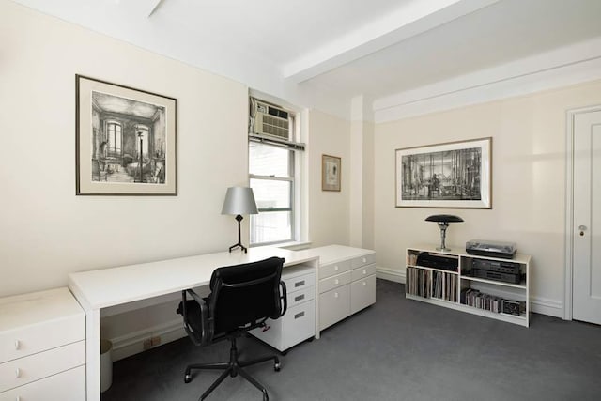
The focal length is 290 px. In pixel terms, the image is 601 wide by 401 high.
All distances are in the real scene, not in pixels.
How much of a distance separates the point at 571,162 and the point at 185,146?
153 inches

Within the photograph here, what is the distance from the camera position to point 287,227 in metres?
3.79

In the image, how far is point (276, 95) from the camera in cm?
330

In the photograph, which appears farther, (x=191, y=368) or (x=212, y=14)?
(x=212, y=14)

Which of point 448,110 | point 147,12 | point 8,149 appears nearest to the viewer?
point 8,149

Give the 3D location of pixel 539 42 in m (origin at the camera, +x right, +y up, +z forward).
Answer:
(2.35, 1.55, 2.82)

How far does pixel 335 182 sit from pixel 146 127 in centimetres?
256

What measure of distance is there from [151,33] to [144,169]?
111 centimetres

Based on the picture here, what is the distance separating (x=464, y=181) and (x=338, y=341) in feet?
8.42

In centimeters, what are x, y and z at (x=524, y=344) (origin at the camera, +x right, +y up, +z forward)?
(198, -127, 253)

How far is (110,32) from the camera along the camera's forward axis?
7.00ft

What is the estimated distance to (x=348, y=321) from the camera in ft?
9.87

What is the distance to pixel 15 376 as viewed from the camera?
1312 mm

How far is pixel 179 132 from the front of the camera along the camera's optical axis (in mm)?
2531

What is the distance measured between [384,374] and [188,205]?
6.90 ft

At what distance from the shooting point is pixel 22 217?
1826 millimetres

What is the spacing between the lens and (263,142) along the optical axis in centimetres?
328

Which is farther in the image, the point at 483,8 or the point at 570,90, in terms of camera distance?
the point at 570,90

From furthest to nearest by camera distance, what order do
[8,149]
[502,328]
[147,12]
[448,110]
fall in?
[448,110] → [502,328] → [147,12] → [8,149]

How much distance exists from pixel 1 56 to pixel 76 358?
1832 millimetres

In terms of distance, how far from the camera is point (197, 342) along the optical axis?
172cm

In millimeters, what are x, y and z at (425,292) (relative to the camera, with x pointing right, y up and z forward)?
(1548, -1137, 3539)

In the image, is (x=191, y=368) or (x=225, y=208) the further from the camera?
(x=225, y=208)
